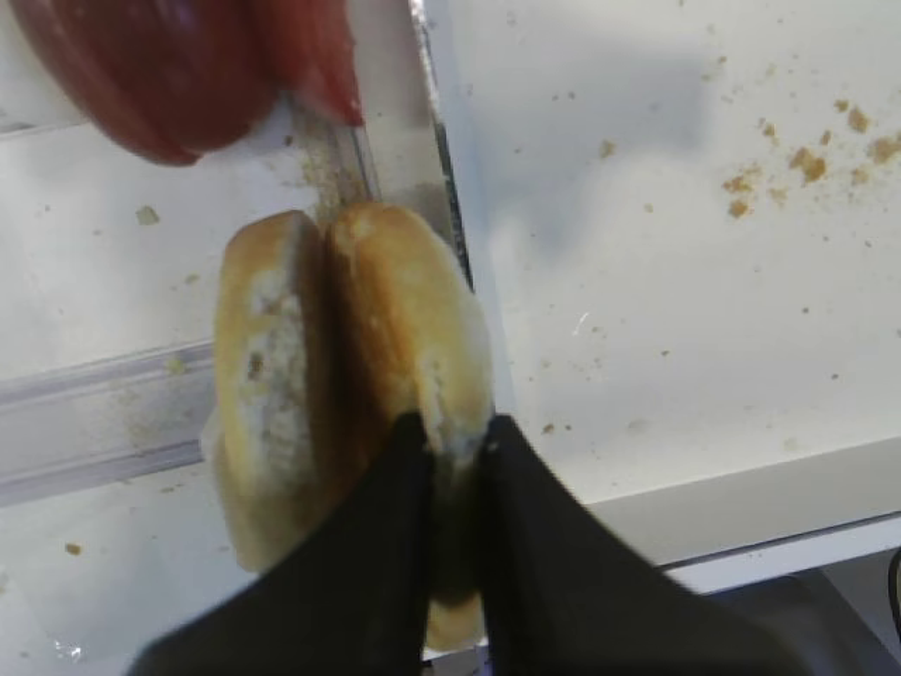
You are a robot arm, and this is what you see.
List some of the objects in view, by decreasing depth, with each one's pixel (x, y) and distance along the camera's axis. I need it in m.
1. white plastic tray: [111, 535], 0.216 m
2. white plastic tray: [683, 233], 0.200 m
3. red sausage: [172, 82], 0.130 m
4. red sausage: [307, 44], 0.125 m

